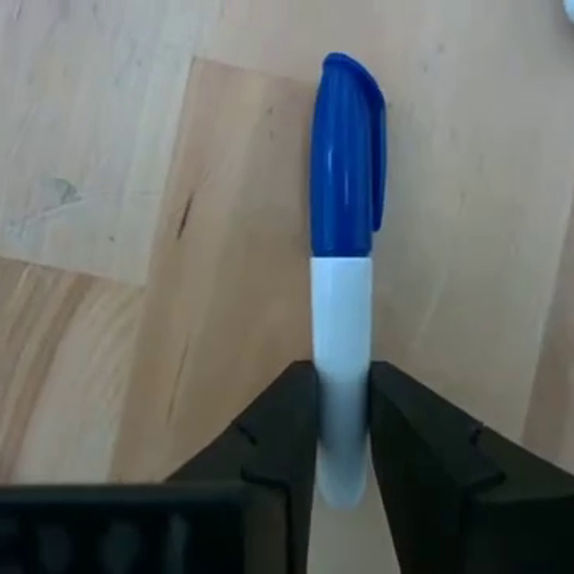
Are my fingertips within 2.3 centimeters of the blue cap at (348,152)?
no
